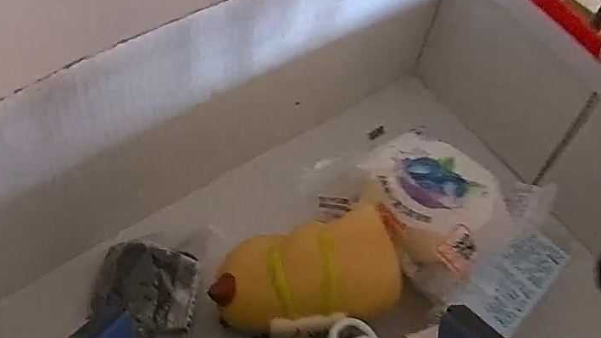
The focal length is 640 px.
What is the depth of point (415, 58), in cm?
36.3
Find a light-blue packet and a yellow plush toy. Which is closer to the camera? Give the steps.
Light-blue packet: at (527, 271), depth ≈ 27.0 cm
Yellow plush toy: at (319, 271), depth ≈ 24.2 cm
Compare the depths: 24.2 < 27.0
Answer: yellow plush toy
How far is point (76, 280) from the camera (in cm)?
27.3
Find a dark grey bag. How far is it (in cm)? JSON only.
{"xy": [146, 288], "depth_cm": 24.5}
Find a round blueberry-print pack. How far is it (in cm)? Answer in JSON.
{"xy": [430, 185], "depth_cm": 26.8}
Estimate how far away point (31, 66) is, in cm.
34.7
